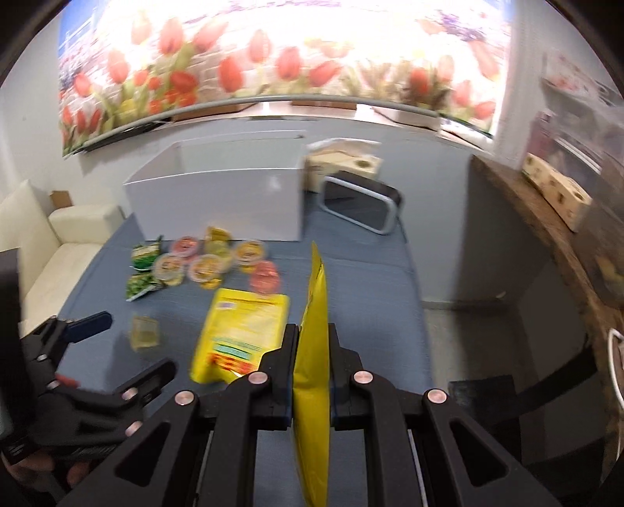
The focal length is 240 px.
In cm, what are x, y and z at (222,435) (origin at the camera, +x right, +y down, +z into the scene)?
(-2.2, 4.3, 4.8)

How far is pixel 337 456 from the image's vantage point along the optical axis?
16.7cm

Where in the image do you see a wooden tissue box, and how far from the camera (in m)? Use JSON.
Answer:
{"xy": [343, 163], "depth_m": 0.407}

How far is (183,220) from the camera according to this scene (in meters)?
0.34

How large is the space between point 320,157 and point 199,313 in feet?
1.12

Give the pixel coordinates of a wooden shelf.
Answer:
[546, 242]

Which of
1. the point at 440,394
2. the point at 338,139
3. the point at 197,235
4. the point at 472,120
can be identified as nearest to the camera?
the point at 440,394

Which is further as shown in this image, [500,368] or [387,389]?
[500,368]

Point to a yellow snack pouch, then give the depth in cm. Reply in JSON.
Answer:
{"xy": [314, 371], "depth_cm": 8.1}

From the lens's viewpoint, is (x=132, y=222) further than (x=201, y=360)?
Yes

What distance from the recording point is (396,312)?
279 mm

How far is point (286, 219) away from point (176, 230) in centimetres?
18.5

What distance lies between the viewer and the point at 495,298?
3.040ft

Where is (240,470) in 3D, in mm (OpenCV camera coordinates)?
(-15, 46, 39)

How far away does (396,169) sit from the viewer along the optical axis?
0.58m

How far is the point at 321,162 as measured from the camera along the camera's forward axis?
0.42 meters

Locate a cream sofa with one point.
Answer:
[58,242]

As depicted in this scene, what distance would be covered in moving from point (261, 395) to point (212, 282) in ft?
0.80

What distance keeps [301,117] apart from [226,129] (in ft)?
0.67

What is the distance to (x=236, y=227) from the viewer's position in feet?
1.14

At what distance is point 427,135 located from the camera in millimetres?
498
